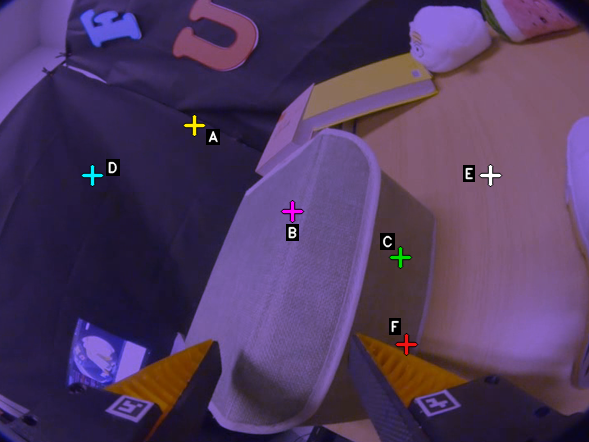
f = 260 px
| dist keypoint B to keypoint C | 0.101 m |
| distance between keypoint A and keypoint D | 0.465 m |
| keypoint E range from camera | 0.230 m |
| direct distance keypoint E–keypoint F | 0.221 m |
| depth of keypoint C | 0.203 m |
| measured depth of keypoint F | 0.192 m |
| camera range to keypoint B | 0.174 m |
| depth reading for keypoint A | 0.931 m |
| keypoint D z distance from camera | 0.763 m |
